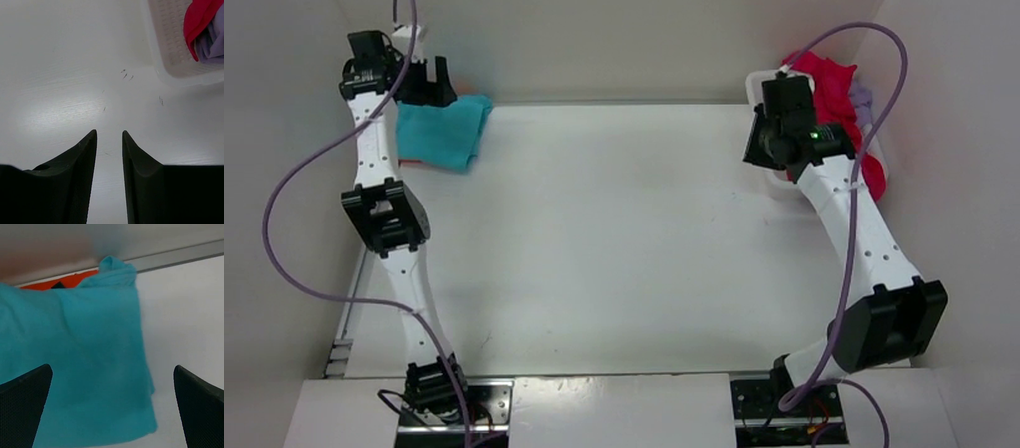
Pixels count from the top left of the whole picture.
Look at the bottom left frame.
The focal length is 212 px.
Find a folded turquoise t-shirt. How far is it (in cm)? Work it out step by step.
Pixel: (60, 369)
Opposite edges: (46, 290), (71, 447)
Size in the image = √((71 - 46)² + (447 - 290)²) = 159 px
Physical size ≈ 19.4 cm
Depth = focal length × physical size / size in the image = 212 × 19.4 / 159 = 25.9 cm
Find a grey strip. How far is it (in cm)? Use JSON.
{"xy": [216, 248], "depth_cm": 32.7}
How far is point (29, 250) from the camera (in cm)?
23.9
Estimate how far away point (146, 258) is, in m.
0.317
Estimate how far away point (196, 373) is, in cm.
31.6
